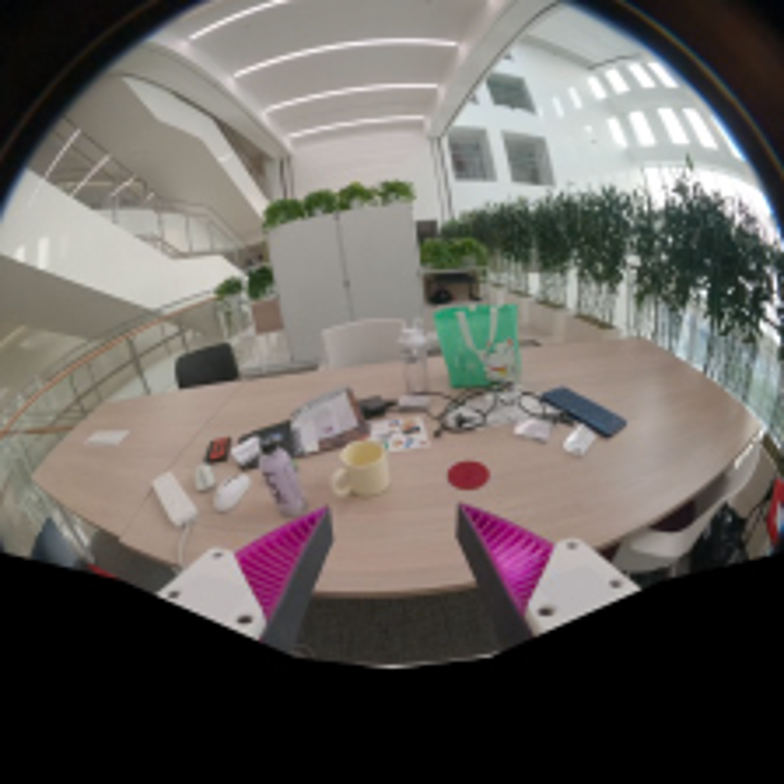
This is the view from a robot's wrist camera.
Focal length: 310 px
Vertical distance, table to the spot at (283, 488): 3 in
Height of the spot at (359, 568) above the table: 0 in
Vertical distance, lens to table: 18 in
